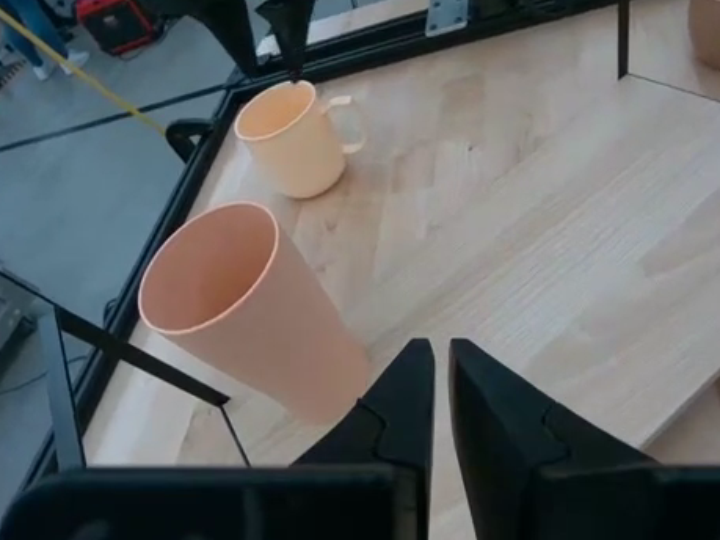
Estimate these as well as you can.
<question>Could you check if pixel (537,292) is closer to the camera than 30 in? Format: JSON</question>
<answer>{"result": true}</answer>
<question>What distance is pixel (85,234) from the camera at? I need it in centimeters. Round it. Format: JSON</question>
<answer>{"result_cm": 245}</answer>
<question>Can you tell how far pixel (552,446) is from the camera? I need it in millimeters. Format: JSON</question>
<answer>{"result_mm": 60}</answer>
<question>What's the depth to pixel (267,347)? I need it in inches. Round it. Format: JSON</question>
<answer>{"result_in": 10}</answer>
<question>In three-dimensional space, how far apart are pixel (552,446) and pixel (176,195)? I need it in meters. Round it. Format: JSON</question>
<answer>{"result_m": 0.61}</answer>
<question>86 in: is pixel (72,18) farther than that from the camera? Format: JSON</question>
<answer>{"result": true}</answer>
